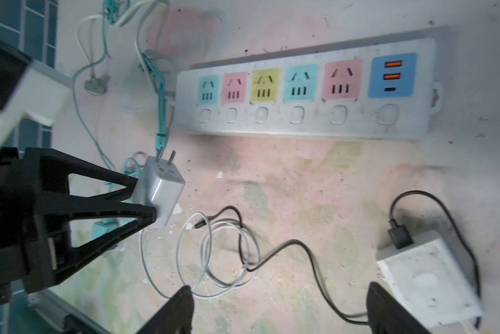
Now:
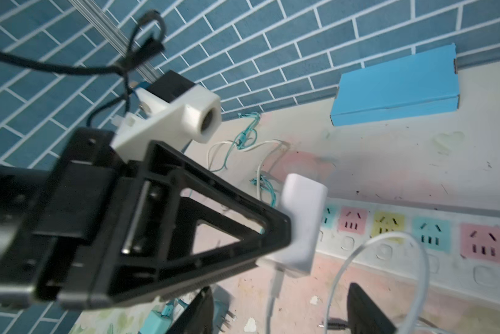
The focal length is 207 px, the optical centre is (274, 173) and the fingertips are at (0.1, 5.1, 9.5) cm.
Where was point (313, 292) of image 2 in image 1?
[219, 168]
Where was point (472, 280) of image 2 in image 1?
[327, 121]
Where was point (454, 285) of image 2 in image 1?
[313, 130]
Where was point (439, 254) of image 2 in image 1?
[305, 104]
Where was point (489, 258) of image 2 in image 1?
[343, 95]
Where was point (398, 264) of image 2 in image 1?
[272, 123]
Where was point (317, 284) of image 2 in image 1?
[221, 160]
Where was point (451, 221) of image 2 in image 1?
[318, 64]
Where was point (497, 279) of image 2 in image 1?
[345, 114]
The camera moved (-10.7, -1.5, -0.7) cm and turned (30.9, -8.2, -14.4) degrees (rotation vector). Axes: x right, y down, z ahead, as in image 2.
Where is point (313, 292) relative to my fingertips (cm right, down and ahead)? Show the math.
Match in image 1: (219, 168)
Lens distortion: small
Without the rotation = (219, 168) rotated by (-30.9, 8.2, 14.4) degrees = (233, 275)
Disparity in x = 233 - 313 = -80 px
Pixels from centre = 233 - 274 = -41 px
Depth = (focal length * move right - pixels from centre * move ahead) / disparity = (207 * (-10.7) - (-41) * (-0.7)) / (-80) = (-2214.9 - 28.7) / (-80) = -2243.6 / (-80) = 28.0 cm
Right of the camera ≈ 5.2 cm
Down from the camera ≈ 14.9 cm
From the fingertips = (right, down, depth) - fingertips = (5.2, 14.9, 28.0) - (0.1, 5.1, 9.5) = (5.1, 9.8, 18.5) cm
Is that point where the fingertips would close? no
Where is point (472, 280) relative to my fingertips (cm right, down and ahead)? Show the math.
Match in image 1: (327, 121)
Lens distortion: small
Without the rotation = (327, 121) rotated by (-30.9, 8.2, 14.4) degrees = (360, 255)
Disparity in x = 360 - 472 = -112 px
Pixels from centre = 360 - 274 = 86 px
Depth = (focal length * move right - pixels from centre * move ahead) / disparity = (207 * (-10.7) - 86 * (-0.7)) / (-112) = (-2214.9 - (-60.2)) / (-112) = -2154.7 / (-112) = 19.2 cm
Right of the camera ≈ 18.4 cm
Down from the camera ≈ 9.2 cm
From the fingertips = (right, down, depth) - fingertips = (18.4, 9.2, 19.2) - (0.1, 5.1, 9.5) = (18.3, 4.1, 9.7) cm
Is that point where the fingertips would close? no
